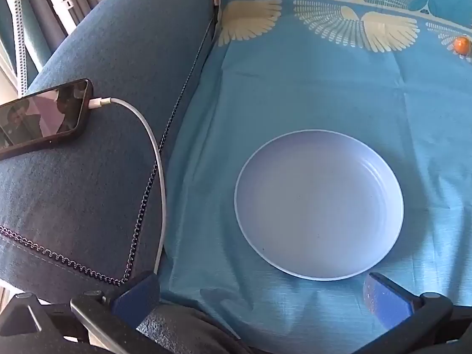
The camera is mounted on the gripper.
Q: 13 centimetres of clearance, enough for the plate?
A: No
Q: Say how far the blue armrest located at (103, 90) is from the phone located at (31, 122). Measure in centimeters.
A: 8.8
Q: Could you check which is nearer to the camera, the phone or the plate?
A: phone
